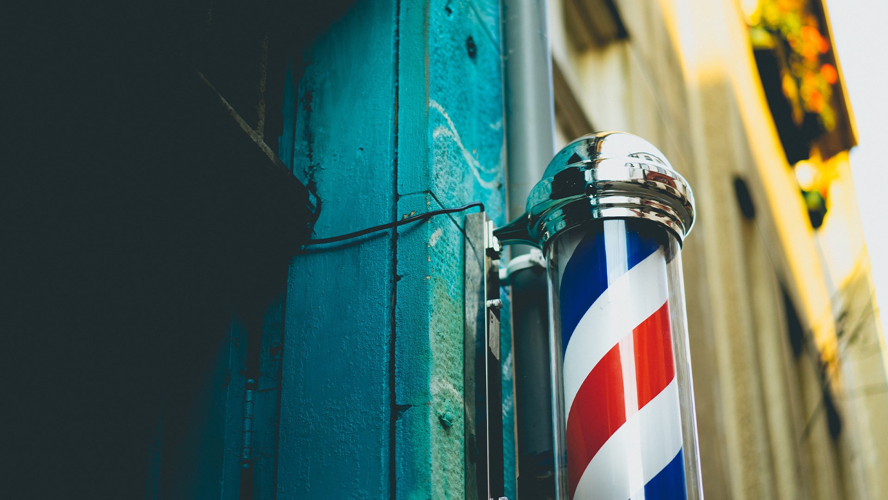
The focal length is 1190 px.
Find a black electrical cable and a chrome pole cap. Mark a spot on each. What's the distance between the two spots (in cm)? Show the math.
Black electrical cable: at (393, 224), depth ≈ 151.6 cm
Chrome pole cap: at (604, 190), depth ≈ 141.1 cm
Gap in the image plane ≈ 25.6 cm
Depth gap = 151.6 - 141.1 = 10.5 cm
Distance = √(gap in the image plane² + depth gap²) = √(25.6² + 10.5²) = 27.7 cm
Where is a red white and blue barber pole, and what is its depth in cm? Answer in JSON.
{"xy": [617, 319], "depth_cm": 136.6}
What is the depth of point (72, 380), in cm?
133.8
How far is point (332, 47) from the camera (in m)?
1.69
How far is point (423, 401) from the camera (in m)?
1.42
